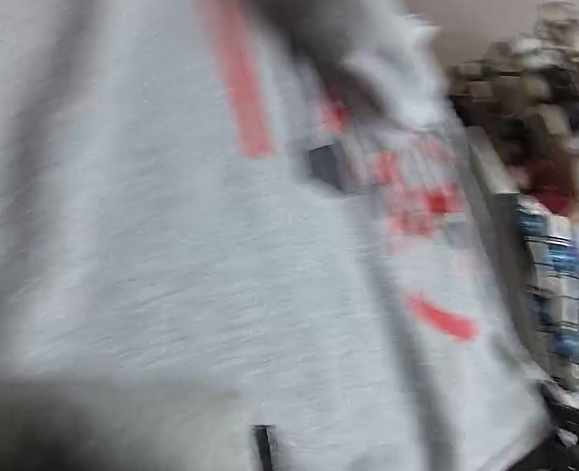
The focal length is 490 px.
Point <135, 226> is at a depth of 14.3 cm.
The distance between the lens and point <545, 73> is 137.5 cm.
Point <458, 155> and point <231, 287> differ in depth, and the closer of them is point <231, 287>.
The distance from the camera to point <230, 159> is 19.8 cm.
Point <261, 382> appears at a camera distance of 16.0 cm.
The distance from the camera to point <353, 398> is 19.9 cm.
